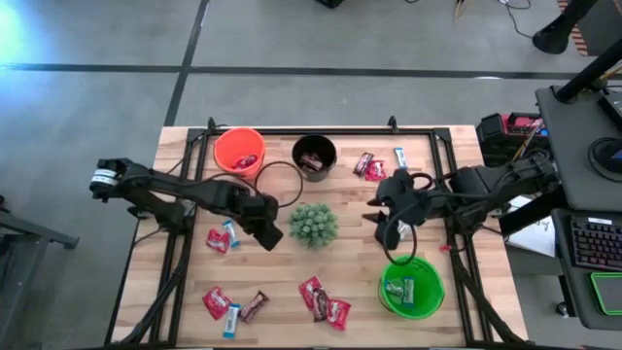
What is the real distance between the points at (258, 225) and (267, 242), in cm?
5.7
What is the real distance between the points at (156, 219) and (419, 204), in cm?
72.3
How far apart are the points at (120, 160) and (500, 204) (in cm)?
92.0
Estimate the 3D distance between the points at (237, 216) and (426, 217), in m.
0.412
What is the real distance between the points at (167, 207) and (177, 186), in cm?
24.1
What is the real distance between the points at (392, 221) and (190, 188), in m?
0.448
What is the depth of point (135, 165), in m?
0.660
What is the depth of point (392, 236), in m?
0.627
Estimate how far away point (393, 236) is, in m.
0.630
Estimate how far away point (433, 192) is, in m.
0.530
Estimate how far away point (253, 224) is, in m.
0.810
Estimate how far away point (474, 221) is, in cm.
87.1
